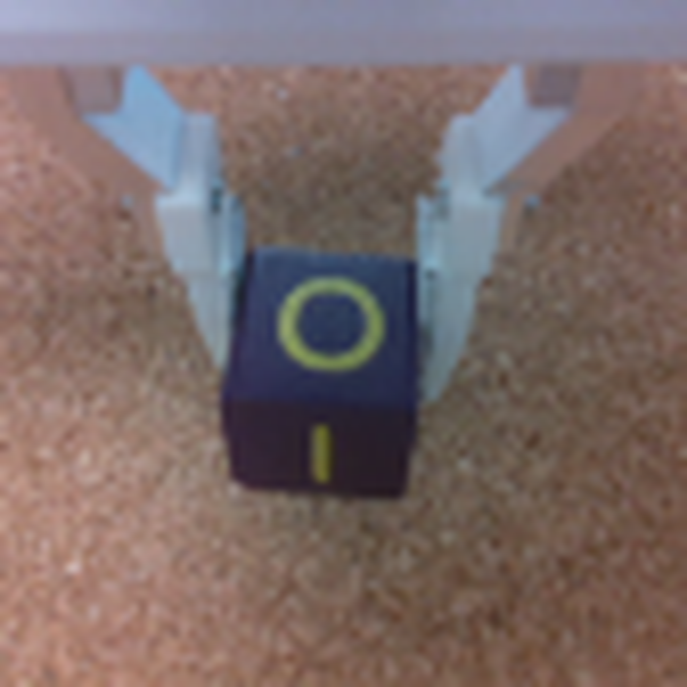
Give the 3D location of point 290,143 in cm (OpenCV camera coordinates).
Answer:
(-2.3, -7.6, 32.4)

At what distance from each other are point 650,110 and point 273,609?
22.9cm

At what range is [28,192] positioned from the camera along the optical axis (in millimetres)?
316

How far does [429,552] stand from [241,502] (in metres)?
0.053

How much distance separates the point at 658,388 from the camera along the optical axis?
9.99 inches

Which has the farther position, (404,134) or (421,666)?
(404,134)

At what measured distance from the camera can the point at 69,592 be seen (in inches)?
8.91

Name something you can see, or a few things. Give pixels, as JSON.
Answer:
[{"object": "purple block", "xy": [323, 380]}]

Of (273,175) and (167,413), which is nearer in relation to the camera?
(167,413)

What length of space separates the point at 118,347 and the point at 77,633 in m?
0.090

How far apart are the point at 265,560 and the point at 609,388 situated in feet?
0.365

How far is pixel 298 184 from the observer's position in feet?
1.022

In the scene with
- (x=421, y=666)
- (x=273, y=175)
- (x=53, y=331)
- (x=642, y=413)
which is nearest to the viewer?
(x=421, y=666)

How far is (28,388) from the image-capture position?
0.870ft

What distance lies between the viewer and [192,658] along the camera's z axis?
0.705 feet

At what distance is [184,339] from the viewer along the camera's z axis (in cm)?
27.3

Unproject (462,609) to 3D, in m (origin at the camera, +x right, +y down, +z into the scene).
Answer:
(0.028, 0.067, 0.218)

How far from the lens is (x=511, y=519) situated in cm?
23.2
